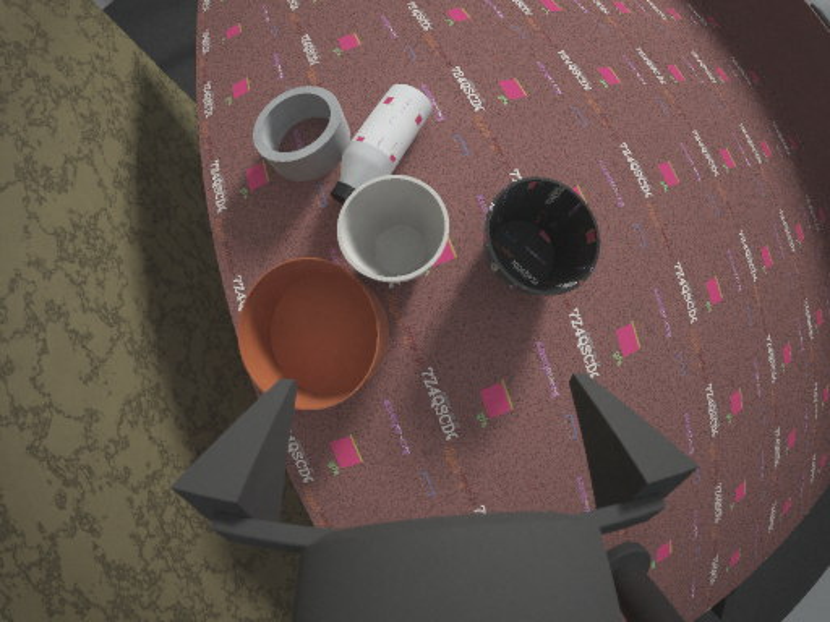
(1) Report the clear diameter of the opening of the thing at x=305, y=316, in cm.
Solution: 12.1 centimetres.
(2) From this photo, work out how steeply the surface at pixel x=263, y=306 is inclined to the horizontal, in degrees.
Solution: 90 deg.
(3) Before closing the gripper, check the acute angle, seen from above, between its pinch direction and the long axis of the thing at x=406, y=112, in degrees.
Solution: 61 deg.
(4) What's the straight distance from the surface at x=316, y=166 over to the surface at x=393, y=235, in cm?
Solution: 10.9 centimetres.
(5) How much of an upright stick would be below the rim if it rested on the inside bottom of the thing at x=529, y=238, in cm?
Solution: 7.2 centimetres.
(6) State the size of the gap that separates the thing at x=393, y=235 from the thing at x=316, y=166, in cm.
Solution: 8.1 centimetres.
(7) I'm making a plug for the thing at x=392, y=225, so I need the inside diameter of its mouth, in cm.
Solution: 7.9 centimetres.
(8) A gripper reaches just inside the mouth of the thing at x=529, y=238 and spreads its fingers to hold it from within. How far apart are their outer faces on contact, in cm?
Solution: 9.3 centimetres.
